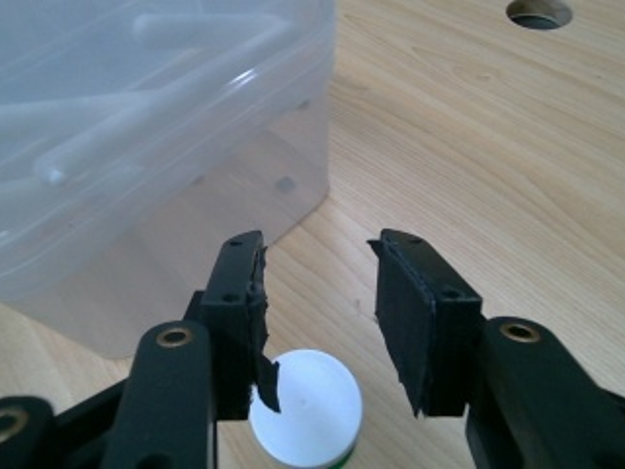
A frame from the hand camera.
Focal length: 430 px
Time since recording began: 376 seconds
Which has the larger depth value, the spot at pixel [420, 59] or the spot at pixel [57, 282]?
Answer:
the spot at pixel [420, 59]
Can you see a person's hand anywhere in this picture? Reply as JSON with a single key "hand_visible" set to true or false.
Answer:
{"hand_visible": false}
How far back from the lens is the spot at pixel [59, 151]?
Answer:
12.6 cm
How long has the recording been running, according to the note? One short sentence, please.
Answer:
The recording has been running for 376 seconds.
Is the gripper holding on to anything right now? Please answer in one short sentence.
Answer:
No, its black jaws are open with nothing held between them.
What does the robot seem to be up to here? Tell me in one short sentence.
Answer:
It seems to be moving its open gripper near a round white-topped object on the table, perhaps to pick it up.
